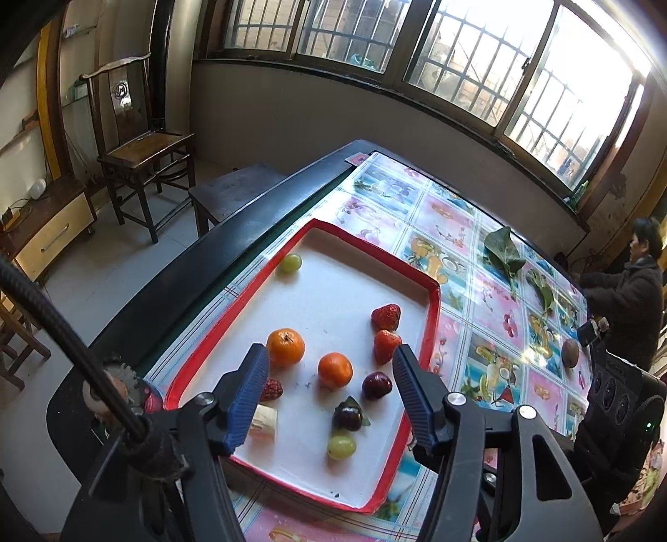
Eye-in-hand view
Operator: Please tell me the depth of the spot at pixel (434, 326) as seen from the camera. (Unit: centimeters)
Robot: Approx. 28.0 centimeters.
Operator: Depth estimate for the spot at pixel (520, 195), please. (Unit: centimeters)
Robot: Approx. 100.9 centimeters.
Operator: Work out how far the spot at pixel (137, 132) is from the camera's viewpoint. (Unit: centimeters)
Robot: Approx. 94.9 centimeters.
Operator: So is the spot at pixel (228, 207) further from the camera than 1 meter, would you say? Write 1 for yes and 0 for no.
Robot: 0
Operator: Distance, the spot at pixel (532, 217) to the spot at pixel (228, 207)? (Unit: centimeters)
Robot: Approx. 145.0 centimeters.
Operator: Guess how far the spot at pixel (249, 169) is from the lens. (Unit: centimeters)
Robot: Approx. 94.7 centimeters.
